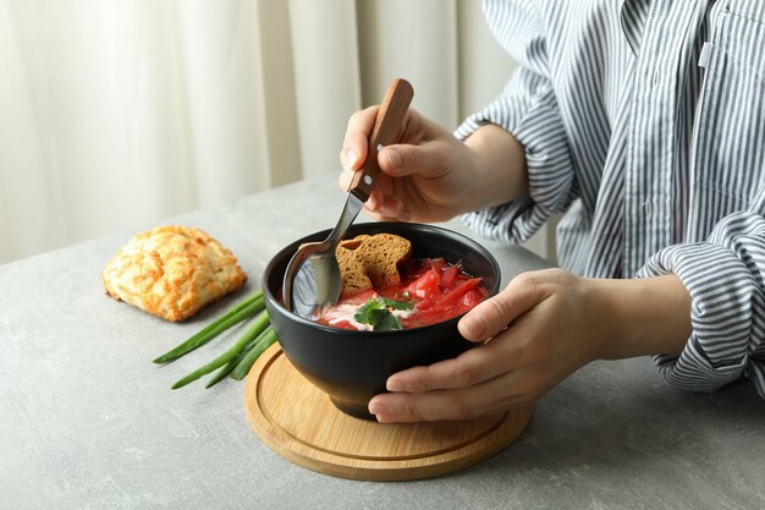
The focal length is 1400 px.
**How wide is the green onion at 216,327 where the fingers would close on it?**
1.0 centimeters

**Which of these two is further from the camera: the black bowl at 373,350, the green onion at 216,327?**
the green onion

**How far apart, point to point, are the black bowl at 373,350 and the spoon at 348,213?**
14.5 centimeters

**how long is the black bowl at 373,350 actually, not in the image**
14.2 centimeters

**I'm curious how long the baked pastry at 172,272 is.**
10.8 centimeters

**Please tell me how long the round wooden trivet at 357,437 is.**
17.3 centimeters

